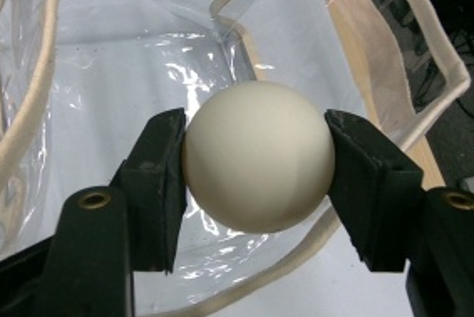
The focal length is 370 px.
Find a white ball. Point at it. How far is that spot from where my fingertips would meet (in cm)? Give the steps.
Where the fingertips would meet: at (254, 138), depth: about 11.2 cm
White ball: at (258, 146), depth: about 8.2 cm
Forward = object depth - fingertip depth = 8.2 - 11.2 = -3.0 cm
Right of the fingertips: about -0.1 cm
Down from the fingertips: about 0.0 cm
Total distance = sqrt(forward^2 + right^2 + down^2) = sqrt((-3.0)^2 + (-0.1)^2 + 0.0^2) = 3.0 cm
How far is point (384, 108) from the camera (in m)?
0.23
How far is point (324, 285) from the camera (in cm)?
32.8
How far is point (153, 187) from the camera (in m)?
0.07
